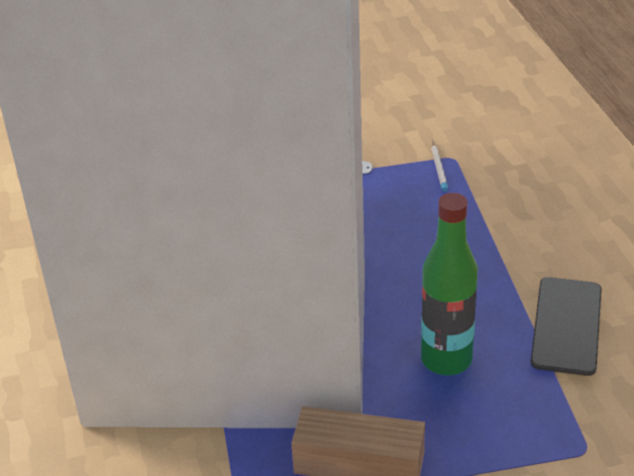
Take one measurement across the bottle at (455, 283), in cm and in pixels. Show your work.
Actual span ≈ 5.9 cm
Edges: (422, 283), (476, 284)
Span in the image = √((476 - 422)² + (284 - 283)²) = 54 px
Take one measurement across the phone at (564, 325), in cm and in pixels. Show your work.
Actual span ≈ 7.3 cm
Edges: (535, 322), (598, 330)
Span in the image = √((598 - 535)² + (330 - 322)²) = 64 px
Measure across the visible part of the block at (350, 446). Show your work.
Actual span ≈ 13.5 cm
Edges: (294, 439), (423, 456)
Span in the image = √((423 - 294)² + (456 - 439)²) = 130 px
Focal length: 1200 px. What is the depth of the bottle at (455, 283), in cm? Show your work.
Depth = focal length · actual span / span in the image = 1200 · 5.9 / 54 = 131.1 cm
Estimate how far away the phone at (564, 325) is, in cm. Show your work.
Depth = focal length · actual span / span in the image = 1200 · 7.3 / 64 = 136.9 cm
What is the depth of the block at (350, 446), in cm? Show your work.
Depth = focal length · actual span / span in the image = 1200 · 13.5 / 130 = 124.6 cm
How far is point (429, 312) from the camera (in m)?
1.332
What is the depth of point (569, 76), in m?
1.848
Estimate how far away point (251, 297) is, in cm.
120.4
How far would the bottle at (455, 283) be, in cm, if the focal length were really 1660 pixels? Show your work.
Depth = focal length · actual span / span in the image = 1660 · 5.9 / 54 = 181.4 cm
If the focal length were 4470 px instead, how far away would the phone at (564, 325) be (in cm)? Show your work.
Depth = focal length · actual span / span in the image = 4470 · 7.3 / 64 = 509.9 cm
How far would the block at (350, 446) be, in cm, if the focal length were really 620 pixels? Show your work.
Depth = focal length · actual span / span in the image = 620 · 13.5 / 130 = 64.4 cm
